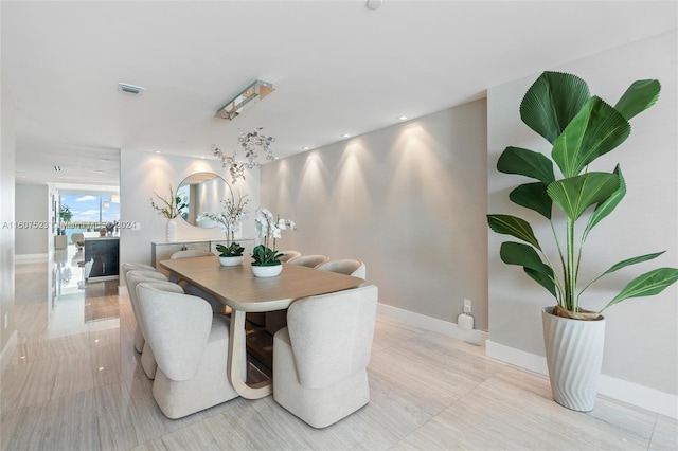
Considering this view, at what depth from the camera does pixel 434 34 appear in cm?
196

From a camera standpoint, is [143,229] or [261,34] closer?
[261,34]

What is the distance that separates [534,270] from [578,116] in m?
1.06

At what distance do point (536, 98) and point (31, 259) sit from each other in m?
13.2

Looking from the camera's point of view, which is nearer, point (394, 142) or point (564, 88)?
point (564, 88)

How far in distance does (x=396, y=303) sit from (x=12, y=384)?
11.6 ft

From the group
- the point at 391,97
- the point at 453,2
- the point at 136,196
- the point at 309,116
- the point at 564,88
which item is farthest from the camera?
the point at 136,196

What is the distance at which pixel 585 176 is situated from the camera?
1768mm

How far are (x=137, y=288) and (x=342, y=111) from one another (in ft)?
8.48

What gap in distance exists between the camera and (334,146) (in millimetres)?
4758

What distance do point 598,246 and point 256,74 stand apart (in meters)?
2.91

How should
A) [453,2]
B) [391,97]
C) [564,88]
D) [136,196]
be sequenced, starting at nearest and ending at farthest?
[453,2] < [564,88] < [391,97] < [136,196]

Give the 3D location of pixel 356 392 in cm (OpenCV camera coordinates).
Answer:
(11, 108, 196)

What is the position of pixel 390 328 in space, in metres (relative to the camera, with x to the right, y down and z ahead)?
(0.59, 1.20, 3.51)

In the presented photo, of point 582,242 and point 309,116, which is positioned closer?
point 582,242

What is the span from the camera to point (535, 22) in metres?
1.86

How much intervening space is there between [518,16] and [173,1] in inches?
77.4

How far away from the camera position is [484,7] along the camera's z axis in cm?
172

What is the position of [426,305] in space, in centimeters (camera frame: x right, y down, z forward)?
(101, 92, 350)

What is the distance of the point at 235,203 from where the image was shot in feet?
20.4

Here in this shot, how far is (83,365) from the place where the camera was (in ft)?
8.46

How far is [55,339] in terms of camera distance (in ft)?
10.4

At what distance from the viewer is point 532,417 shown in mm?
1929
